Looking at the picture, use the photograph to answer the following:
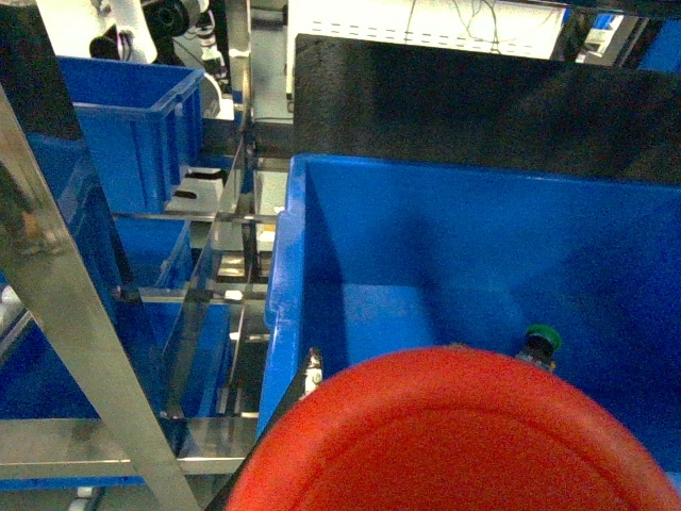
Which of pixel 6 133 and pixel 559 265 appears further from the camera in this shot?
pixel 559 265

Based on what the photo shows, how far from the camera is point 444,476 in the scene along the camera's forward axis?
0.07 metres

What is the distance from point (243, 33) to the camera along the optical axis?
2.619ft

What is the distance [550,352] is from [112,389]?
0.41m

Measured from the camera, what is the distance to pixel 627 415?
44.0 centimetres

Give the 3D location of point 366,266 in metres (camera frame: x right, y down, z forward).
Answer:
(0.020, 0.002, 0.529)

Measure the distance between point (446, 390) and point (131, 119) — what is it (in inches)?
24.59

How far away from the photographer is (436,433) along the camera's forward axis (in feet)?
0.23

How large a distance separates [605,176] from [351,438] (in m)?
0.53

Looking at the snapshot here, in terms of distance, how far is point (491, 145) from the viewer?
0.46 m

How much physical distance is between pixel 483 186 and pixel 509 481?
432 mm

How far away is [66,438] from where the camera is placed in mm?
355

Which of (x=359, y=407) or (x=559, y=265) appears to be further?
(x=559, y=265)

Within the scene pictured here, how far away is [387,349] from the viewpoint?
0.47 m

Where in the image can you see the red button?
[458,437]

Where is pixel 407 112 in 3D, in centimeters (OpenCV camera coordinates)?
(5.7, -15.5, 43.7)

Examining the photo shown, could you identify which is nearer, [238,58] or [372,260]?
[372,260]

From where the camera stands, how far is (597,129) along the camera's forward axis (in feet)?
1.51
